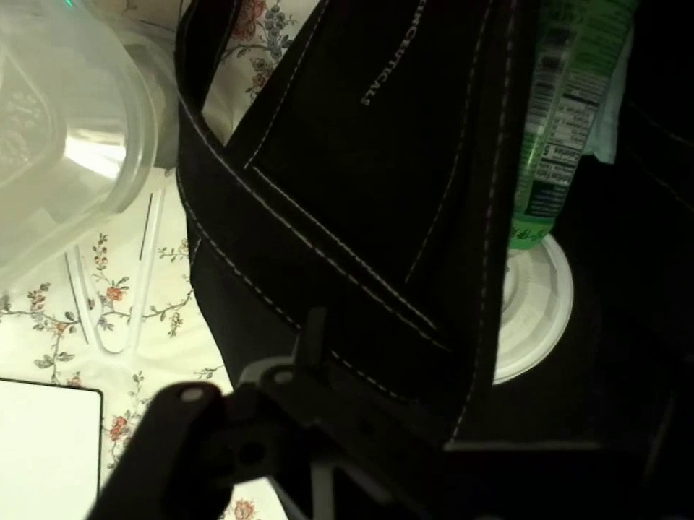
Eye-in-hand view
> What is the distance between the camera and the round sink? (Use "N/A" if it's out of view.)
N/A
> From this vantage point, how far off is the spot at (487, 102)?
~16.0 centimeters
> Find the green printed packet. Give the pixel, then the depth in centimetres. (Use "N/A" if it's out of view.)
(558, 122), 30.2 centimeters
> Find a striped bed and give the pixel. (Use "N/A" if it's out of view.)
N/A
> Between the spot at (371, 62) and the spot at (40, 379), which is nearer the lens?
the spot at (371, 62)
